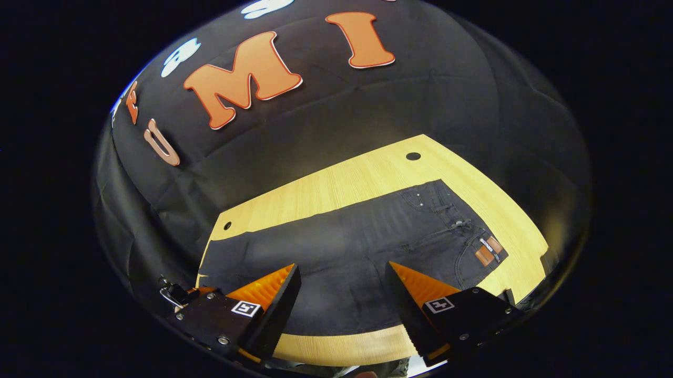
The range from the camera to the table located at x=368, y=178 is 53.7 cm.
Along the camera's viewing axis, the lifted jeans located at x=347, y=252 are 34.3 cm out.
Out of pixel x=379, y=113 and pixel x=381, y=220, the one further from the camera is pixel x=379, y=113.
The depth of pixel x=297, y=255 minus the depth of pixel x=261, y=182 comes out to -27.3 cm.
